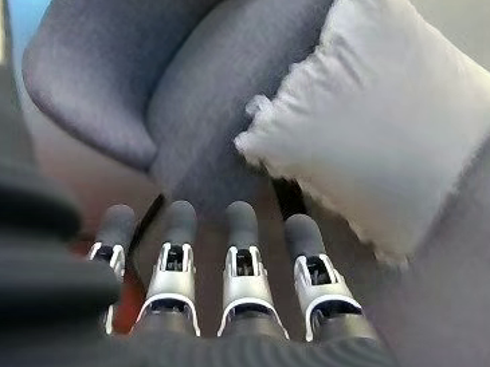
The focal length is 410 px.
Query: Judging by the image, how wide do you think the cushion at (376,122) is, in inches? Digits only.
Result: 12.4
